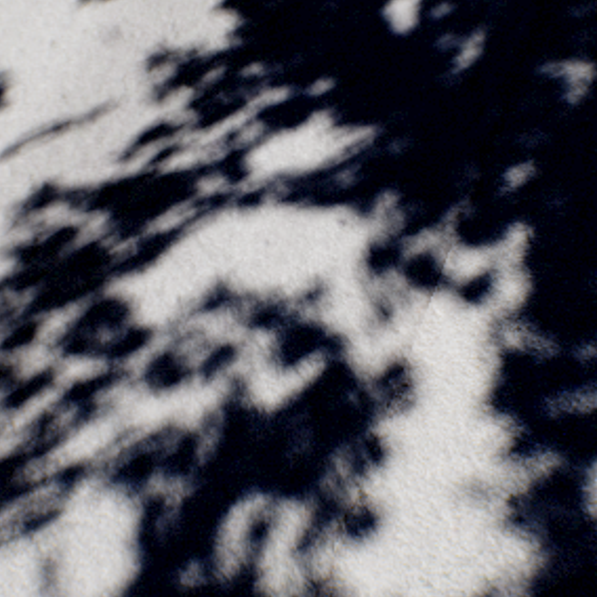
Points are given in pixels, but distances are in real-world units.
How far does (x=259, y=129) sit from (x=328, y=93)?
48 cm

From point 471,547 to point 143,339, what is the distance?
6.31 ft

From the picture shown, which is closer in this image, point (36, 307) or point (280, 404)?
point (280, 404)

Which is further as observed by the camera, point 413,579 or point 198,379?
point 198,379

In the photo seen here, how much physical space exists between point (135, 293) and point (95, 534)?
4.01ft

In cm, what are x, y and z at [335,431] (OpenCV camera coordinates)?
(18, 61, 338)

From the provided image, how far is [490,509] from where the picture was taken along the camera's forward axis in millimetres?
3113

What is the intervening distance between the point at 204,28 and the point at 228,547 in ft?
10.4

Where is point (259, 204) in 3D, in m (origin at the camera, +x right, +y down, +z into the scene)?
(-0.23, -0.56, 3.85)

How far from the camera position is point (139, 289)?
12.8 feet

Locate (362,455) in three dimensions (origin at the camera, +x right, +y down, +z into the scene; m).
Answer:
(0.30, 0.70, 3.32)

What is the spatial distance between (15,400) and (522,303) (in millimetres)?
2766

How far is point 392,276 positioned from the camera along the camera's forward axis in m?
3.53

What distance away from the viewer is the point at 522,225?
3.42 meters

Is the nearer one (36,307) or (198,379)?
(198,379)

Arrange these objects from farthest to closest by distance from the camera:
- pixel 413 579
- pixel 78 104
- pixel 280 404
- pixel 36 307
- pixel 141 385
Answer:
1. pixel 78 104
2. pixel 36 307
3. pixel 141 385
4. pixel 280 404
5. pixel 413 579

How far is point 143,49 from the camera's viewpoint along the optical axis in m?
4.47

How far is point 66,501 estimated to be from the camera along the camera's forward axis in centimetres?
363

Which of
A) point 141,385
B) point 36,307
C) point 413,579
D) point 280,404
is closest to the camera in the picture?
point 413,579

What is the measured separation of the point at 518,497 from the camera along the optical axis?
3099 mm

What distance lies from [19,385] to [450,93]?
295cm

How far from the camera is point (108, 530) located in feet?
11.6

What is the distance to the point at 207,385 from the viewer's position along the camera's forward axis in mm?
3618
